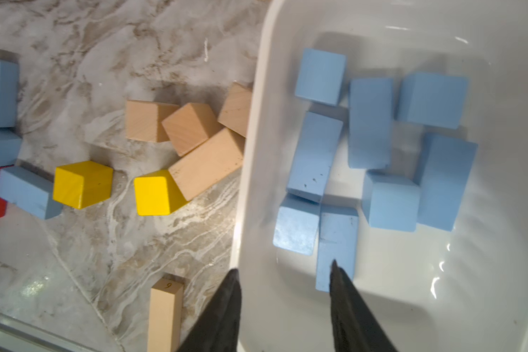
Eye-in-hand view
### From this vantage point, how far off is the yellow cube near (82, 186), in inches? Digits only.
8.0

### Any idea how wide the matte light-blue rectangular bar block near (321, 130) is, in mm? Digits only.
28

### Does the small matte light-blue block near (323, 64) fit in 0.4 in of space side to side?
No

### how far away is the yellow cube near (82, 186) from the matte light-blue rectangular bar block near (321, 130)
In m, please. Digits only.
0.206

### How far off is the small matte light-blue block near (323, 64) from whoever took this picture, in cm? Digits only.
15.3

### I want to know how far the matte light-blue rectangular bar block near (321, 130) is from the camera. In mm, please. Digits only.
172

